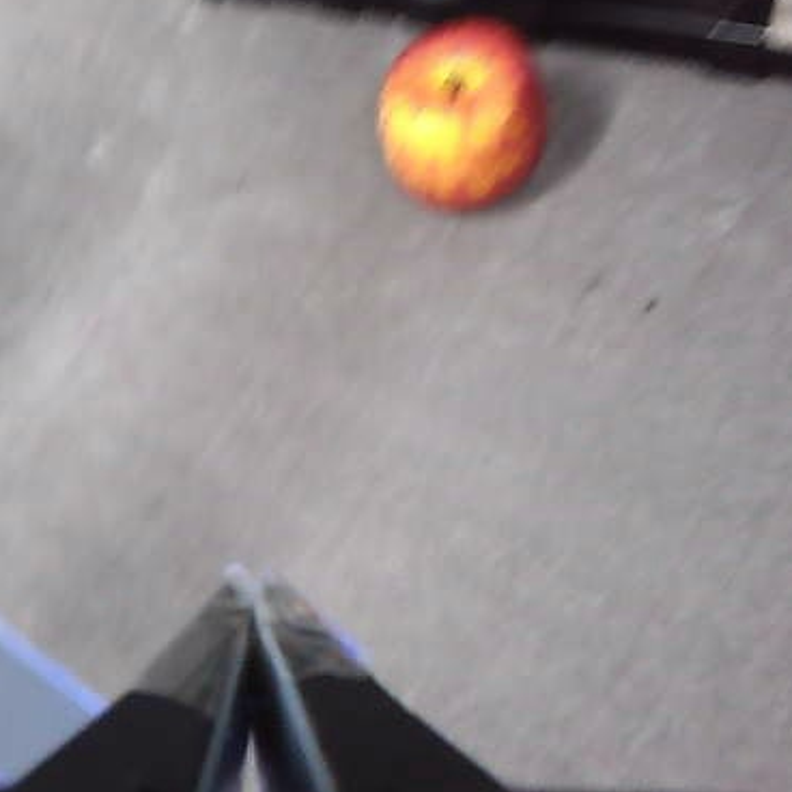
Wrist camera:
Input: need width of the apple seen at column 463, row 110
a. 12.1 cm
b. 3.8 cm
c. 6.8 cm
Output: c
